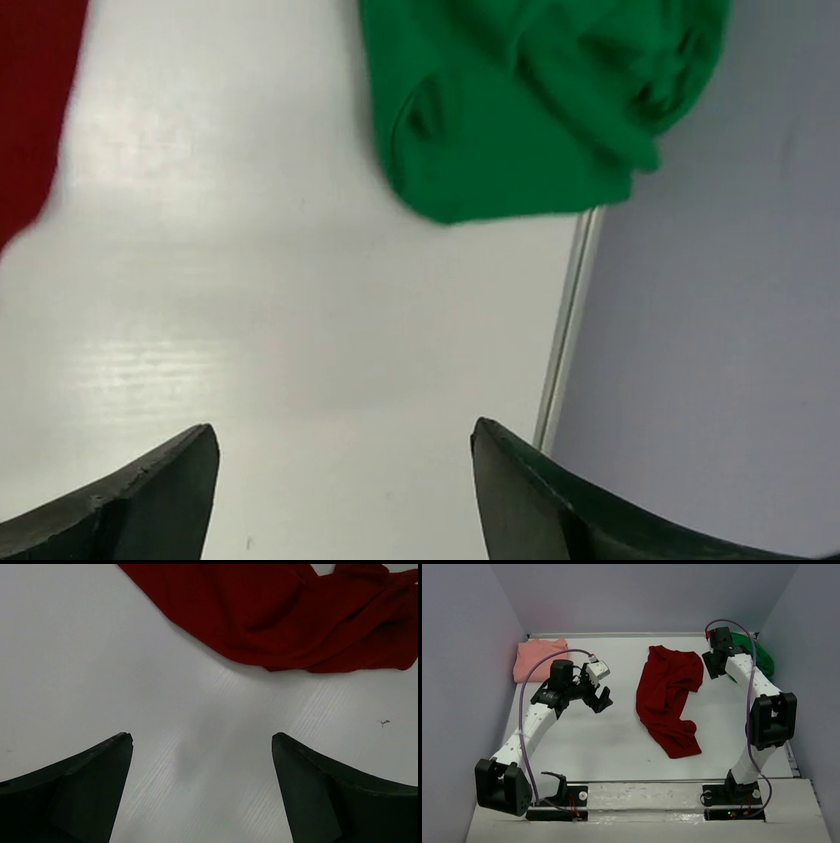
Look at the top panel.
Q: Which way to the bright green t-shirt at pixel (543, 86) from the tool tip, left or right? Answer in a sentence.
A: The lateral correction needed for the bright green t-shirt at pixel (543, 86) is to the right.
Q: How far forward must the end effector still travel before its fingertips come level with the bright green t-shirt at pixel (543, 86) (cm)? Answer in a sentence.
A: Counting only the direction the gripper points, the bright green t-shirt at pixel (543, 86) is ahead of the jaw tips by 19.9 cm.
